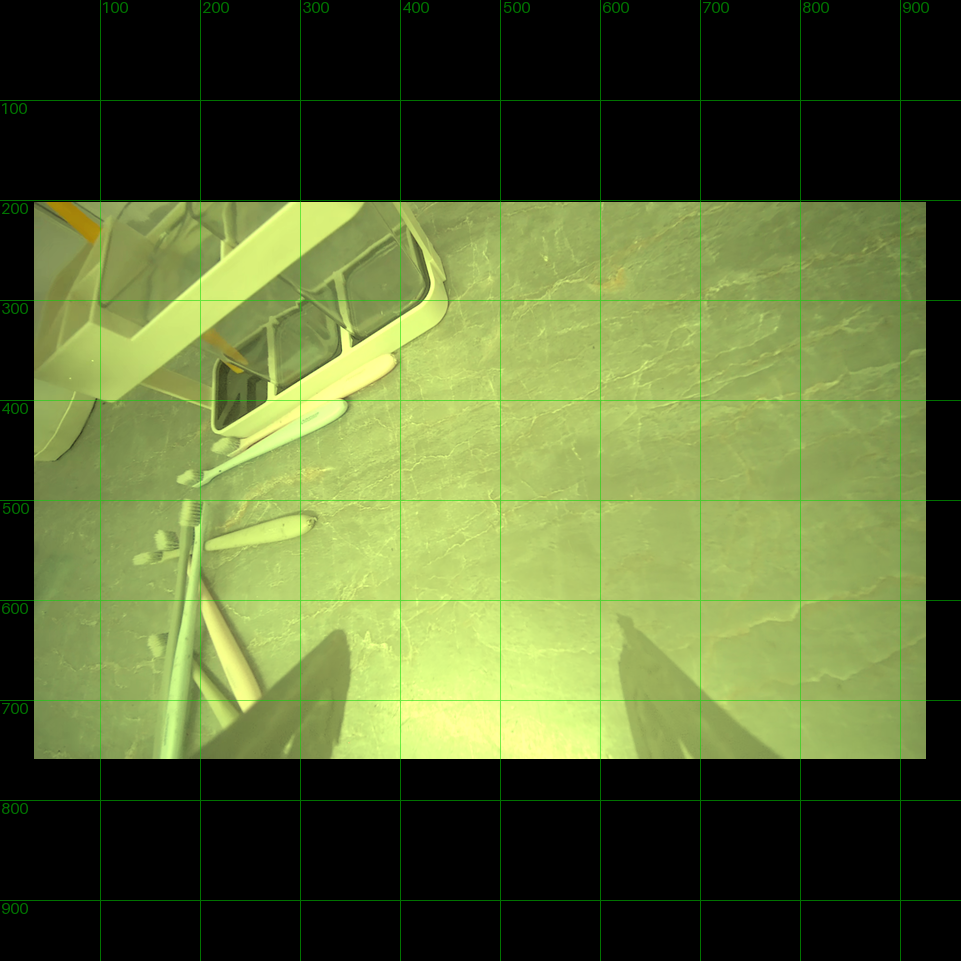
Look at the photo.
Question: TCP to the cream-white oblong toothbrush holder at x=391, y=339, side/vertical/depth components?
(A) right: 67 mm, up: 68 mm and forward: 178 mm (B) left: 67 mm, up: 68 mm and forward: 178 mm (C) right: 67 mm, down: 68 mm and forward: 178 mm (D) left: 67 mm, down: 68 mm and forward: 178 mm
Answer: (B) left: 67 mm, up: 68 mm and forward: 178 mm

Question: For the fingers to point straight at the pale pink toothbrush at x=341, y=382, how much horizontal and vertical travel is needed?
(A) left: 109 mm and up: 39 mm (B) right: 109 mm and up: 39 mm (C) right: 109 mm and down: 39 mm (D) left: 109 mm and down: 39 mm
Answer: (A) left: 109 mm and up: 39 mm

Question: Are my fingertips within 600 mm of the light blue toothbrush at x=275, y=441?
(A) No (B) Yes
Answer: (B) Yes

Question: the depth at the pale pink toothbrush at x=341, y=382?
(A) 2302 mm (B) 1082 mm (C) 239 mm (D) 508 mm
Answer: (C) 239 mm

